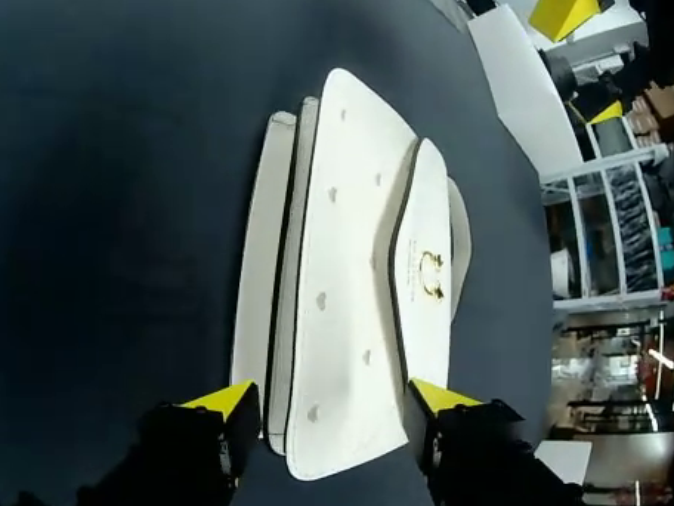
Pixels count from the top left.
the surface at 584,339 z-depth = 2.352 m
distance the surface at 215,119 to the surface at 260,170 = 0.043 m
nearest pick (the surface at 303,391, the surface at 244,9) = the surface at 303,391
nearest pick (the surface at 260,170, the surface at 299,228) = the surface at 299,228
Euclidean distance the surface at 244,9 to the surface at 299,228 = 0.204 m
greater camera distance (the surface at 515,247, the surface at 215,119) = the surface at 515,247
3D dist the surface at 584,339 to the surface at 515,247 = 3.046 m
